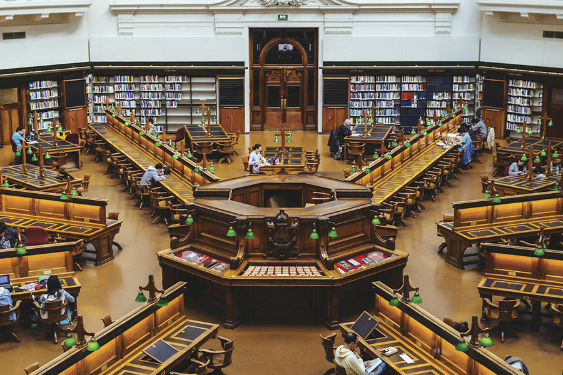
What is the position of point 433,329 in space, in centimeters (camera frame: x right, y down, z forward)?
(175, 163, 843)

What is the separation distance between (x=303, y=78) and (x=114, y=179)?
7450 mm

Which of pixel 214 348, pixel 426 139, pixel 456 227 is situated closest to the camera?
pixel 214 348

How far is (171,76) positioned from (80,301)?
12235 millimetres

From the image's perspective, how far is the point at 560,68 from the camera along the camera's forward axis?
19781mm

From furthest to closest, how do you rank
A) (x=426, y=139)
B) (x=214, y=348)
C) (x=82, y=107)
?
(x=82, y=107), (x=426, y=139), (x=214, y=348)

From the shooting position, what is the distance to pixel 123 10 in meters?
21.8

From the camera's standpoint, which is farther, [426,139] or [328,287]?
[426,139]

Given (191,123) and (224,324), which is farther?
(191,123)

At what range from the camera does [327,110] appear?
22.2 m

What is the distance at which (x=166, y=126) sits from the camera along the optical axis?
22.6m

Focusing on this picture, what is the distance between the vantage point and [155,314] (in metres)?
8.95

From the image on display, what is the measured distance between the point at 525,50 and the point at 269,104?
7.68m

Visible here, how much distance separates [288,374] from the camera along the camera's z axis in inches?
355

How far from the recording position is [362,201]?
11.4 meters

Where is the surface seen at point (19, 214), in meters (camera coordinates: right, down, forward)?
(-4.77, 0.49, 13.33)

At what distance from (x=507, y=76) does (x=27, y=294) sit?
15798mm

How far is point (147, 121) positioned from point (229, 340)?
10.7 meters

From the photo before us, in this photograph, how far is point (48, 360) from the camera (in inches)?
364

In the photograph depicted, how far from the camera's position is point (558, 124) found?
20438mm

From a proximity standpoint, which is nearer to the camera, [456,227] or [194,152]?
[456,227]

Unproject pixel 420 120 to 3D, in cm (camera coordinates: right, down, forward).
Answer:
(375, -181, 1978)

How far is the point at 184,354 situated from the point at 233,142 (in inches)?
427
